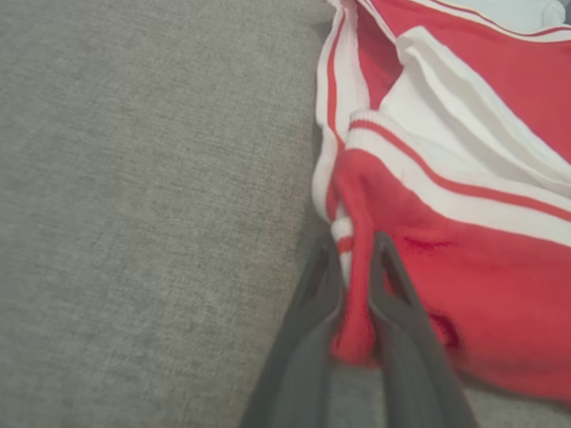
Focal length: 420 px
How far away from the viewer does the point at (1, 187) sit? [metres]
Answer:
0.128 meters
The point at (150, 406) is how far from the camera? [metres]
Answer:
0.105 meters
Estimate depth: the point at (71, 313). [metres]
Answer:
0.113 meters
Is the point at (202, 407) farther from the camera than the point at (345, 67), or is it the other way around?
Answer:
the point at (345, 67)
Judging from the image, how far is the point at (30, 304) from the point at (562, 253)? [metres]
Answer:
0.144 meters
Work out how far the point at (150, 406) is from the point at (345, 67). [metres]
Answer:
0.136 meters
What is the depth value of the point at (30, 304)? [metres]
Answer:
0.113 meters
